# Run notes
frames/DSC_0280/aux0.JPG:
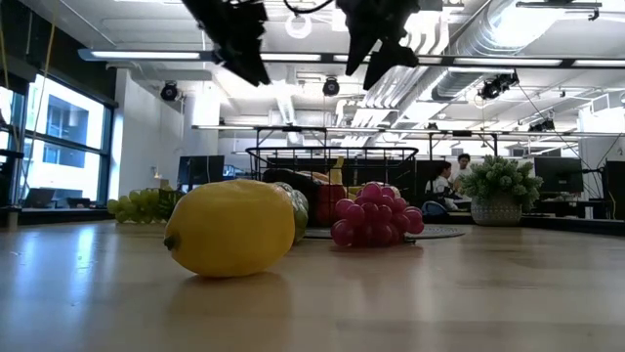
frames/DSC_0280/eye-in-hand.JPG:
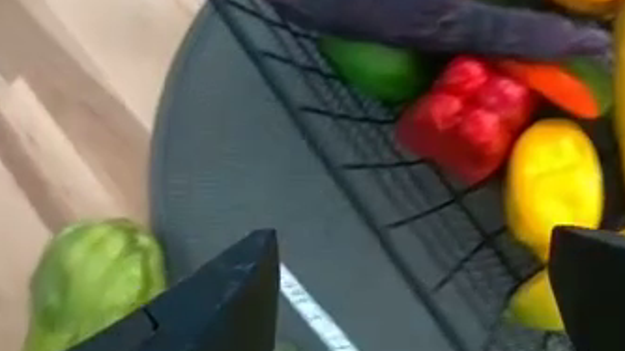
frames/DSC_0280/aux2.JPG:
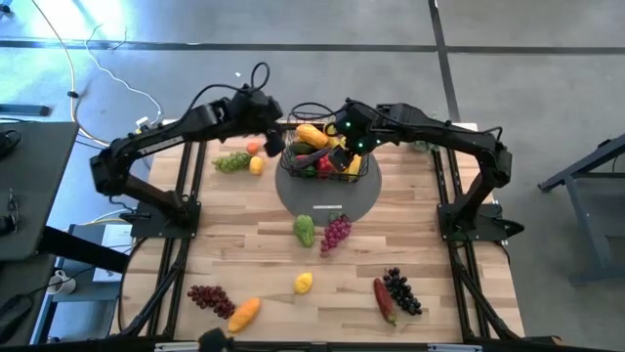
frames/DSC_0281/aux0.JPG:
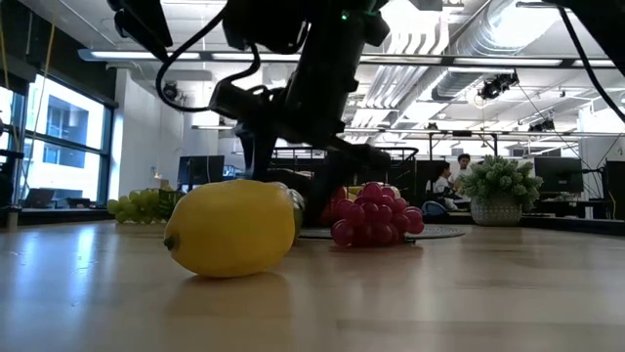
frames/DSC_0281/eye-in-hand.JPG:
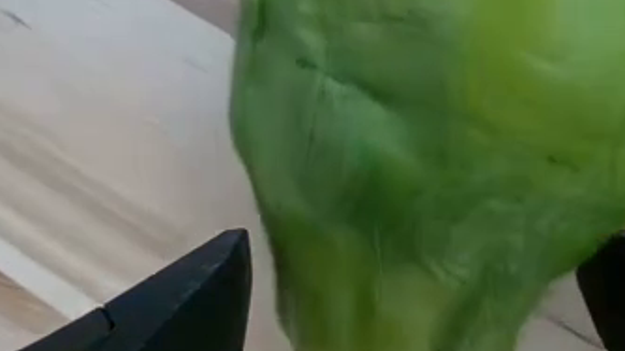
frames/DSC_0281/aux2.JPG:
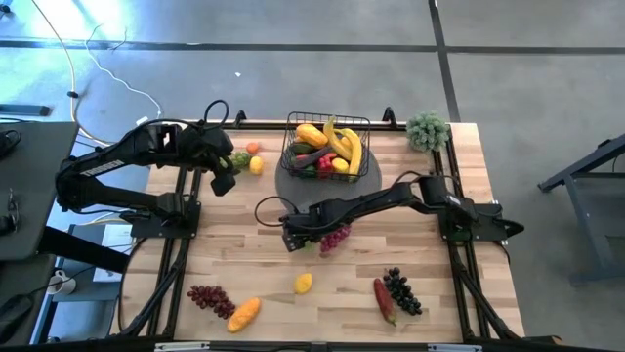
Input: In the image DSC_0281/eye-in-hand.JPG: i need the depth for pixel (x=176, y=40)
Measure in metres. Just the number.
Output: 0.137
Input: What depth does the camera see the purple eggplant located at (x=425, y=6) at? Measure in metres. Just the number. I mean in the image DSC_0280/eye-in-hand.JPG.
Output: 0.262
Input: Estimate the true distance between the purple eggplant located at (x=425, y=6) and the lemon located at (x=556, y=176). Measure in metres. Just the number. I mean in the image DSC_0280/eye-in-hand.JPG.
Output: 0.103
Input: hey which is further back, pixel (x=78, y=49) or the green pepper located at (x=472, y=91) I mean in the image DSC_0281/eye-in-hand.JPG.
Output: pixel (x=78, y=49)
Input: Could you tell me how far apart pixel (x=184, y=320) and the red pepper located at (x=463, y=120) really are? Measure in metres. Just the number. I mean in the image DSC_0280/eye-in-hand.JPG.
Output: 0.221
